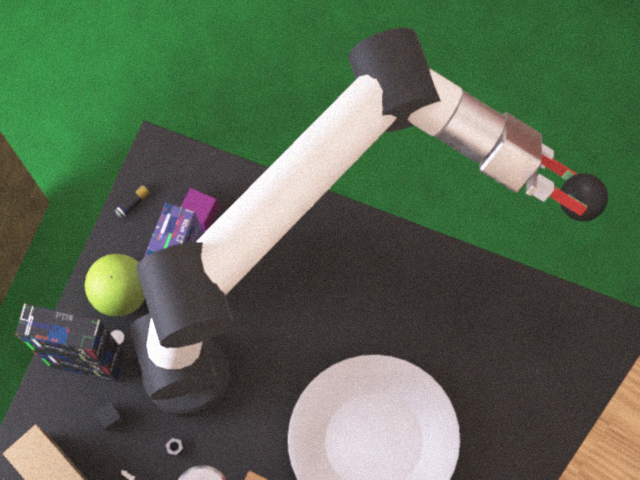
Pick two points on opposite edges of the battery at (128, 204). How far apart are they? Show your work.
Physical size: about 5.0 cm
Opposite edges: (118, 215), (145, 189)
Size in the image = sqrt((145 - 118)^2 + (215 - 189)^2) = 37 px
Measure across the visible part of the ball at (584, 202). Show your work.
Physical size: about 5.6 cm
Opposite edges: (584, 173), (584, 221)
Size in the image = 221 - 173 = 48 px
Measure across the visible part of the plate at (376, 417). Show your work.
Physical size: about 20.5 cm
Opposite edges: (291, 417), (455, 417)
Size in the image = 455 - 291 = 164 px
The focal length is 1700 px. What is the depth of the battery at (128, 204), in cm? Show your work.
Distance = focal length * physical size / size in the image = 1700 * 5.0 / 37 = 229.7 cm
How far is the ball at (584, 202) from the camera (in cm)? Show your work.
Distance = focal length * physical size / size in the image = 1700 * 5.6 / 48 = 198.3 cm
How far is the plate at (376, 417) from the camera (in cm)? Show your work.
Distance = focal length * physical size / size in the image = 1700 * 20.5 / 164 = 212.5 cm
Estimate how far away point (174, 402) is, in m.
2.133
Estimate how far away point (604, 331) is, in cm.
216.2
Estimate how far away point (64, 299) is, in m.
2.216
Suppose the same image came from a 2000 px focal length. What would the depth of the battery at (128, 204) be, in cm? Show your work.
Distance = focal length * physical size / size in the image = 2000 * 5.0 / 37 = 270.3 cm
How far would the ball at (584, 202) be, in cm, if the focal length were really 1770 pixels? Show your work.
Distance = focal length * physical size / size in the image = 1770 * 5.6 / 48 = 206.5 cm
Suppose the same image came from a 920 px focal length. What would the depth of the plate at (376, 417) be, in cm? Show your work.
Distance = focal length * physical size / size in the image = 920 * 20.5 / 164 = 115.0 cm
